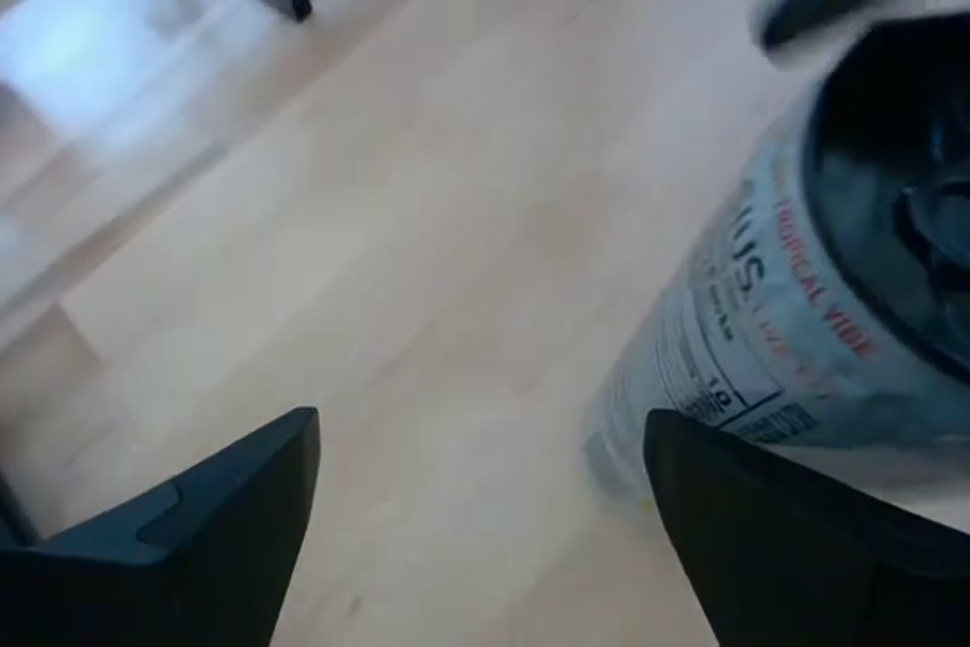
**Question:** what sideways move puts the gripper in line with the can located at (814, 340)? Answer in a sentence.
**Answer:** Centering the tool tip on the can located at (814, 340) calls for a sideways translation of 4.0 centimeters right.

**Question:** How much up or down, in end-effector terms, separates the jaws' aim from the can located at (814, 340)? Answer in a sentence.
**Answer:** Viewed through the wrist-mounted camera, the can located at (814, 340) is displaced vertically from the gripper's boresight by 2.8 centimeters up.

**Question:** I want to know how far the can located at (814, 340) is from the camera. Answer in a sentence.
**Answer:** Seen from the camera, the can located at (814, 340) lies at a depth of 7.5 centimeters.

